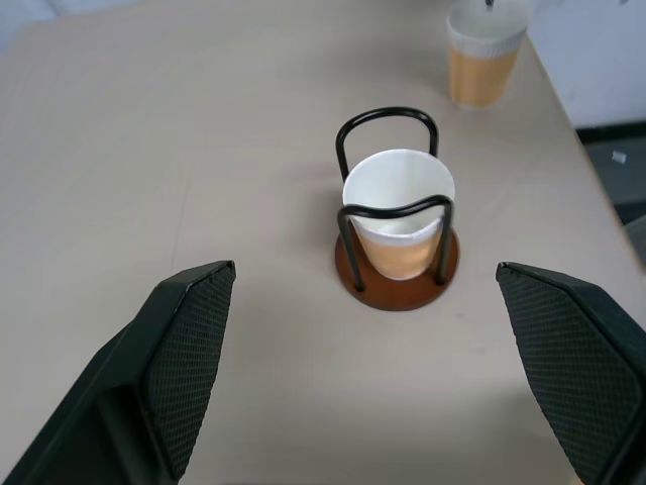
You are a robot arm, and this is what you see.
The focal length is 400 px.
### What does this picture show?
A white and tan cup sits in a brown-based stand with black wire loops on a pale table, with a similar cup further back and dark gripper fingers on either side.

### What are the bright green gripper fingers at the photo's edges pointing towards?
The fingers are black, not green.

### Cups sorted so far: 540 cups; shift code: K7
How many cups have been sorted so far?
So far, 540 cups have been sorted.

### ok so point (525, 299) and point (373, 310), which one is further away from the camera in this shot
Point (373, 310).

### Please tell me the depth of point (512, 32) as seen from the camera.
13.3 in.

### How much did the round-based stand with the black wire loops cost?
Can't tell from the photo.

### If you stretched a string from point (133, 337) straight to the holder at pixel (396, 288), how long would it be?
10.7 in.

